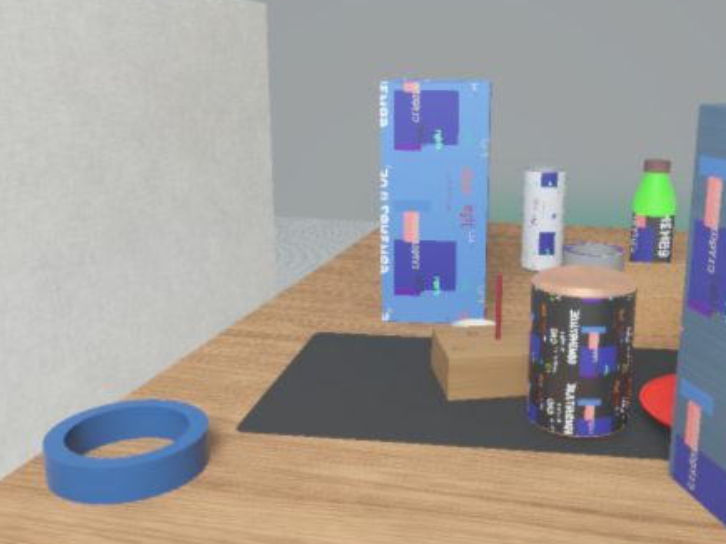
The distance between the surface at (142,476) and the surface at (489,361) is 10.5 inches.
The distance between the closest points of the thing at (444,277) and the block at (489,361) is 4.2 inches.
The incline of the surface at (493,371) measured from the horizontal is 90°.
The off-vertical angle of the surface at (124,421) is 0°.
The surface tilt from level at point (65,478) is 90°.
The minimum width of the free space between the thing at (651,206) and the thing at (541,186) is 3.6 inches.
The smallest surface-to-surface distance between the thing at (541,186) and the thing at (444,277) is 2.8 inches.
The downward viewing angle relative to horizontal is 14°.
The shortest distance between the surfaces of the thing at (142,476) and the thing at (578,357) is 8.9 inches.
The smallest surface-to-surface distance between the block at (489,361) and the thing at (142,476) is 7.3 inches.
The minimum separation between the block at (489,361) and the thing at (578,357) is 0.5 inches.
